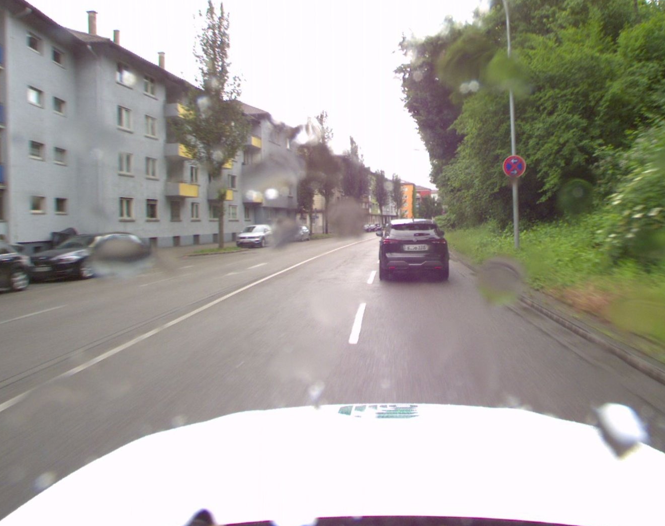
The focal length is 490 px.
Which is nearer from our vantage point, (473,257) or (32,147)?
(473,257)

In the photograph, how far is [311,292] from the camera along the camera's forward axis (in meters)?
11.2

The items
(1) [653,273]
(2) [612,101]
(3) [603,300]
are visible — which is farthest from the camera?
(2) [612,101]

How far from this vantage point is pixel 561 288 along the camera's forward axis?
8220mm

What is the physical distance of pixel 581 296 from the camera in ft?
24.4

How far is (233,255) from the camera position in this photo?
2537cm

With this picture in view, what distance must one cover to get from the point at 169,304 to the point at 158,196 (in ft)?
84.5

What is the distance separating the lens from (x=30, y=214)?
24599 mm

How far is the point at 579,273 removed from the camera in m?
8.94

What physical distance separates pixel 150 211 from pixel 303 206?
29.7 meters

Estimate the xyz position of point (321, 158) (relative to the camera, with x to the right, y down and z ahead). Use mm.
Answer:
(-929, -10849, 50704)

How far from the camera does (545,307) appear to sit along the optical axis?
7876mm

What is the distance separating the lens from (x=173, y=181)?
36577 millimetres

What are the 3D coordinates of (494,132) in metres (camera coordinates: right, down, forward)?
(6.26, -4.92, 17.85)

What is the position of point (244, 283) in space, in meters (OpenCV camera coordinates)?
(-2.22, 0.48, 12.92)

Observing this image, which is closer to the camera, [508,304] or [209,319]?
[209,319]

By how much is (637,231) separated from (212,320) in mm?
7419

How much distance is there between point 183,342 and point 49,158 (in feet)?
78.3

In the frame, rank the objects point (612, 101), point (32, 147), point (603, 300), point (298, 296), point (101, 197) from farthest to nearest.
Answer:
point (101, 197) → point (32, 147) → point (612, 101) → point (298, 296) → point (603, 300)

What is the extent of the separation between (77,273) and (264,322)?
35.0 feet

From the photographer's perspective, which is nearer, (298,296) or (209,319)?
(209,319)

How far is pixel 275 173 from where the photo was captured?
2033 inches

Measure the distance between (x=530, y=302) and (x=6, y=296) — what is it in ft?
39.9
